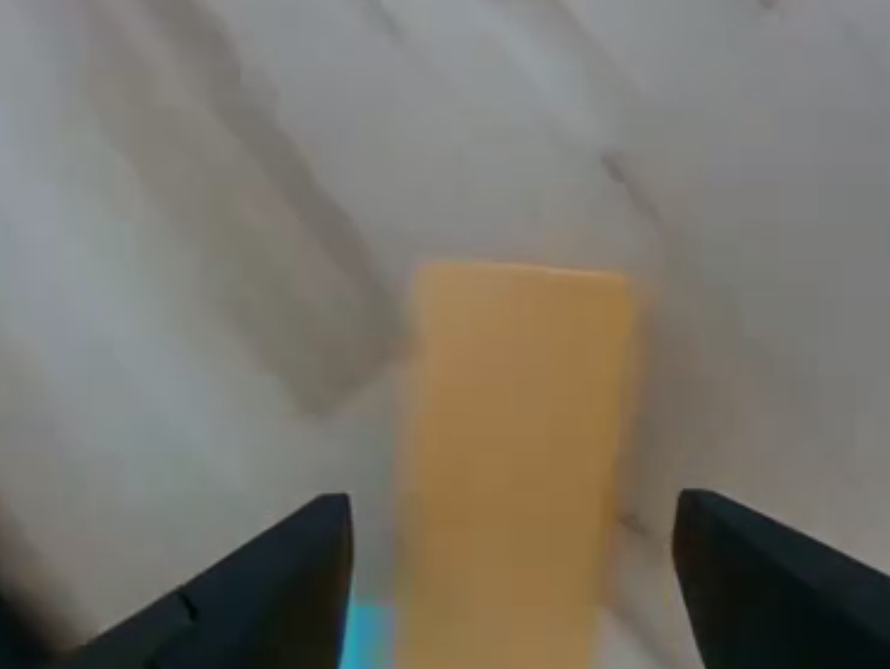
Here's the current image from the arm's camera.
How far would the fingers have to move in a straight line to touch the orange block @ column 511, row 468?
9 millimetres
